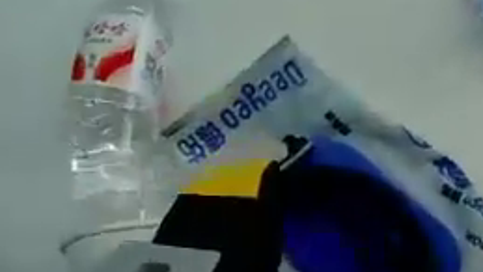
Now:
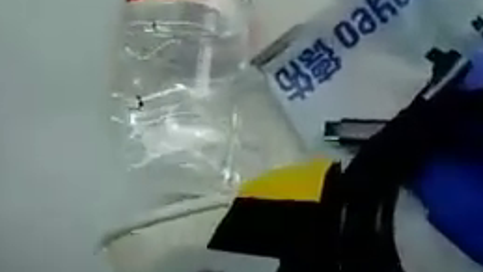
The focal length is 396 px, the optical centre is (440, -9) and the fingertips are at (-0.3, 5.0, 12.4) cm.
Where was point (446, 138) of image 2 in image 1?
[292, 201]
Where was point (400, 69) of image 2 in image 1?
[270, 146]
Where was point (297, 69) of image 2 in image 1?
[194, 141]
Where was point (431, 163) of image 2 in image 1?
[286, 217]
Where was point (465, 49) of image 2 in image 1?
[315, 136]
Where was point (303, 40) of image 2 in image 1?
[197, 120]
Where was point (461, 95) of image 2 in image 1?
[305, 171]
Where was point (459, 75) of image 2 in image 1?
[305, 155]
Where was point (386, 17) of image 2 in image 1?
[259, 107]
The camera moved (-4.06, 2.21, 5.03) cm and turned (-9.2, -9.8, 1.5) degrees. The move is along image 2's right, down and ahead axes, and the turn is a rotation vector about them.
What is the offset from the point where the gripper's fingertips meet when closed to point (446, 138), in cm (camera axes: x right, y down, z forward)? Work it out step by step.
Match in image 1: (292, 201)
Lens distortion: too large to triangulate
Depth by eye ≈ 13.0 cm
Right of the camera ≈ 0.2 cm
Down from the camera ≈ 5.1 cm
From the fingertips = (right, down, depth) - fingertips = (0.2, 5.1, 13.0) - (-0.3, 5.0, 12.4) = (0.5, 0.1, 0.6) cm
If I closed now, would that point be between the fingertips? maybe
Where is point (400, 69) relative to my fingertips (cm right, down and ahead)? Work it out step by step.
Match in image 1: (270, 146)
Lens distortion: too large to triangulate
Depth by eye ≈ 16.3 cm
Right of the camera = (x - centre x) * depth / focal length = (400 - 440) * 16.3 / 396 = -1.6 cm
Down from the camera = (y - centre y) * depth / focal length = (69 - (-9)) * 16.3 / 396 = 3.2 cm
From the fingertips = (right, down, depth) - fingertips = (-1.6, 3.2, 16.3) - (-0.3, 5.0, 12.4) = (-1.3, -1.8, 3.9) cm
If I closed now, would that point be between the fingertips? no
